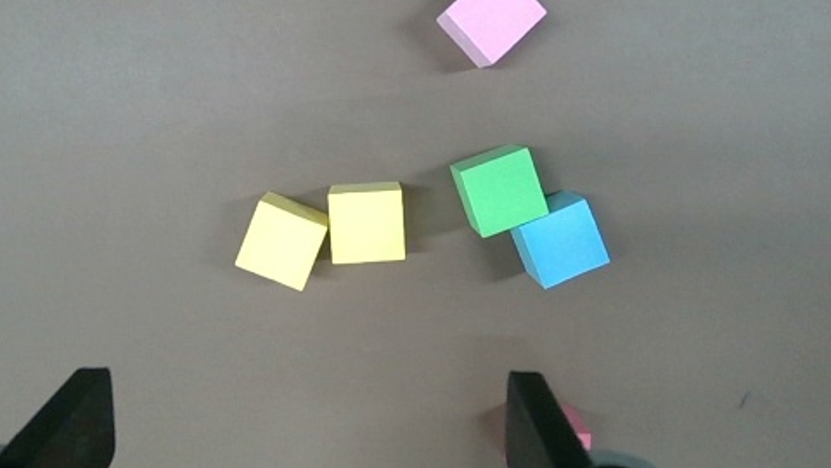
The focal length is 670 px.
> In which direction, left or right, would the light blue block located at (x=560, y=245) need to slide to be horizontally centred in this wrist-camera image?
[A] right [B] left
B
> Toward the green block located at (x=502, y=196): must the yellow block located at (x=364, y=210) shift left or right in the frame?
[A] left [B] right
B
